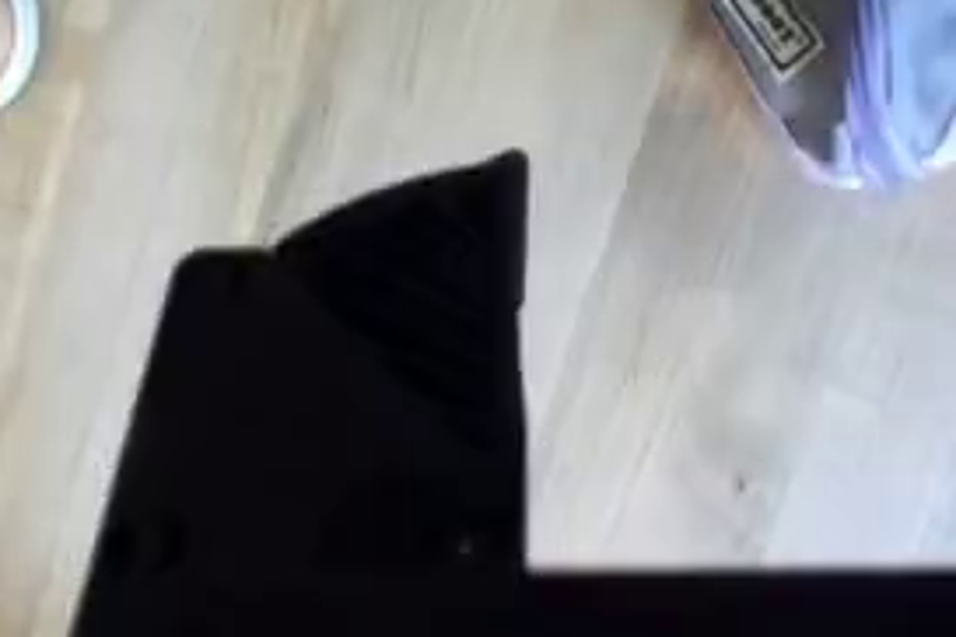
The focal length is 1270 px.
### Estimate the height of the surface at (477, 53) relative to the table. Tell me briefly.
It's 0.0 centimetres up.

